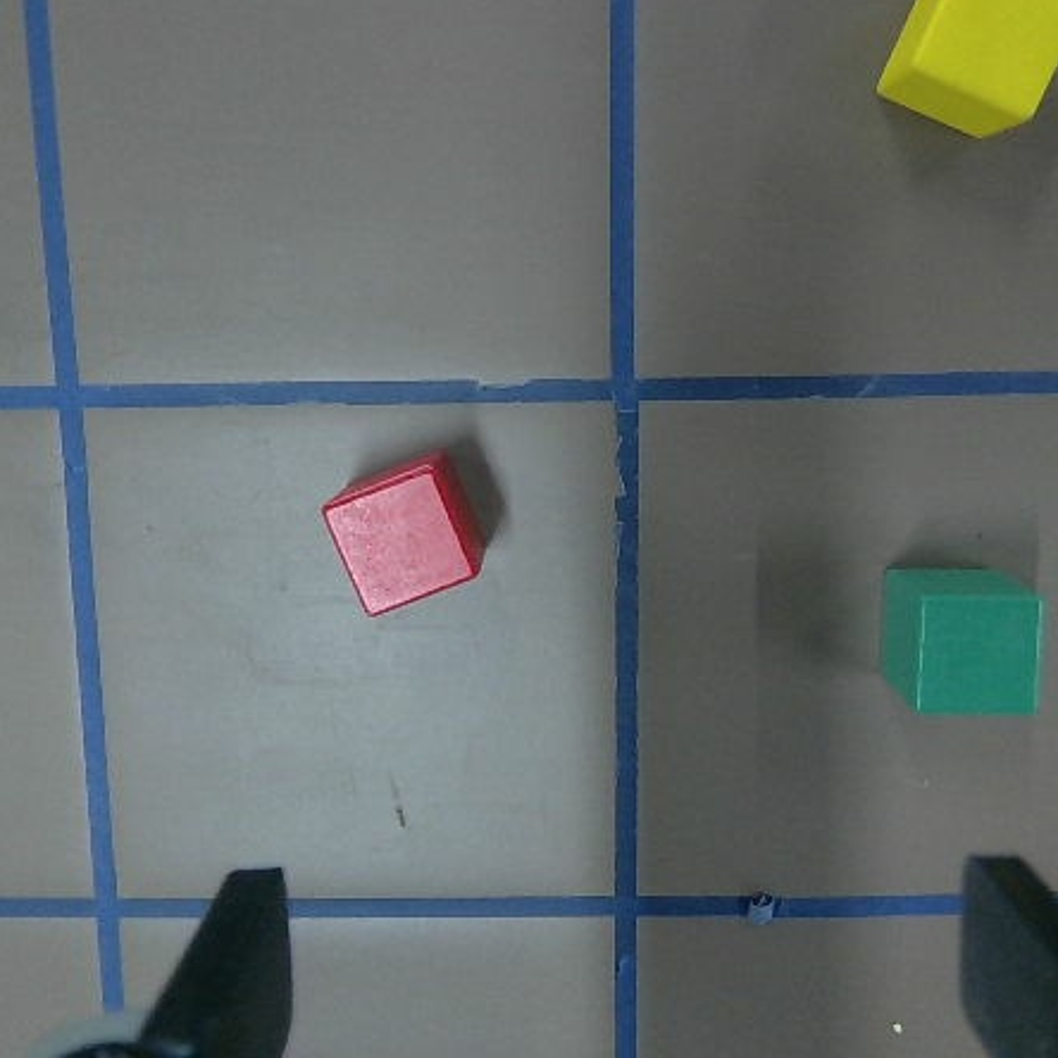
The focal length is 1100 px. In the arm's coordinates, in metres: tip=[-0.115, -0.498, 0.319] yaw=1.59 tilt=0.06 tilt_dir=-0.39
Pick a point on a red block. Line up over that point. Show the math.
Red block: at (406, 527)
Spot straight below the gripper: (576, 505)
Offset right in the image ~ -0.068 m
Offset up in the image ~ -0.001 m
Image right, in the arm's axes = (cos(yaw), sin(yaw)) = (cos(1.59), sin(1.59)) = (-0.019, 1.000)
Image up, in the arm's axes = (-sin(yaw), cos(yaw)) = (-1.000, -0.019)
Move = offset right * image right + offset up * image up = -0.068 * (-0.019, 1.000) + (-0.001) * (-1.000, -0.019) = (0.002, -0.068) m
New position = tip + move = (-0.115, -0.498) + (0.002, -0.068) = (-0.113, -0.566) m
Distance to move = sqrt(0.002**2 + (-0.068)**2) = 0.068 m
Lined up before the move (within 0.02 m)? 0.068 >= 0.02, so no
